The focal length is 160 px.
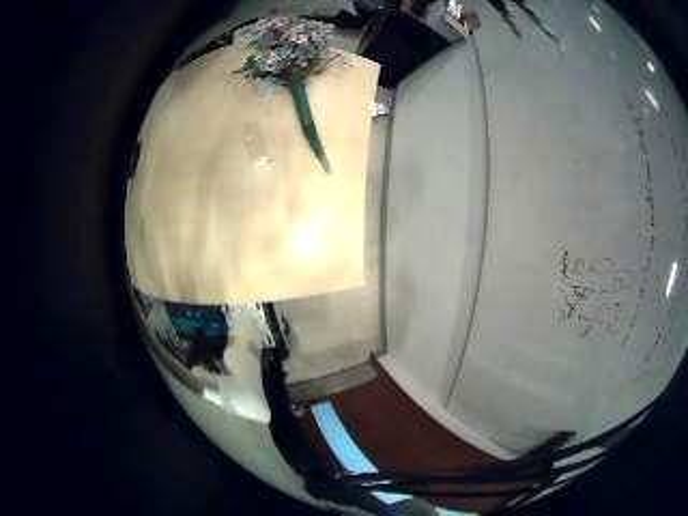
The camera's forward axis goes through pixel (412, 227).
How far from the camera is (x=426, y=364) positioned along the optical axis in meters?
0.92

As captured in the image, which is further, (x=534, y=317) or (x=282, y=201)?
(x=534, y=317)

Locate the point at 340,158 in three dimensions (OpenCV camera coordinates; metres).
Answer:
(-0.192, -0.185, 0.388)

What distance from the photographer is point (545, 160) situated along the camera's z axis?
440mm

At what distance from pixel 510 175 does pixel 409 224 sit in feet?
2.13

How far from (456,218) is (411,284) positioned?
549mm

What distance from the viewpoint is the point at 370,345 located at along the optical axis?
1335mm

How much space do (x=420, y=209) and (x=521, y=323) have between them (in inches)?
29.97

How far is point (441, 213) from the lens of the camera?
82.4 cm

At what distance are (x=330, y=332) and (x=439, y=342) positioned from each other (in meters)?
0.88

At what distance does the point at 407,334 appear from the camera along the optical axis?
42.57 inches

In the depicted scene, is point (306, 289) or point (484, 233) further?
point (484, 233)

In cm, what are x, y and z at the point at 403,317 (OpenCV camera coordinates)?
(-7.2, 67.6, 111.8)

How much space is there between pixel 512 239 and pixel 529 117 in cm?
48.9

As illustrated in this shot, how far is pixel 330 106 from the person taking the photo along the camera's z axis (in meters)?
0.34

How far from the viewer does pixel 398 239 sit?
1.12 m

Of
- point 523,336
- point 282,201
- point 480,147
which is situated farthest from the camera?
point 480,147

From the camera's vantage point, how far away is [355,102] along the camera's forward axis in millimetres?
383

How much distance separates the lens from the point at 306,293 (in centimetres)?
36.3

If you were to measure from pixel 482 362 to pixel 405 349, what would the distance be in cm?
72.4

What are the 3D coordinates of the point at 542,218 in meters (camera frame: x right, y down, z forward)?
(0.445, -0.031, 0.457)

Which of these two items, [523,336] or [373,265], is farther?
[373,265]

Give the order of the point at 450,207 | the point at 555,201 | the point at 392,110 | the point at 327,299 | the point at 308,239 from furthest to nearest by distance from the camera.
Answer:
the point at 392,110 → the point at 327,299 → the point at 450,207 → the point at 555,201 → the point at 308,239
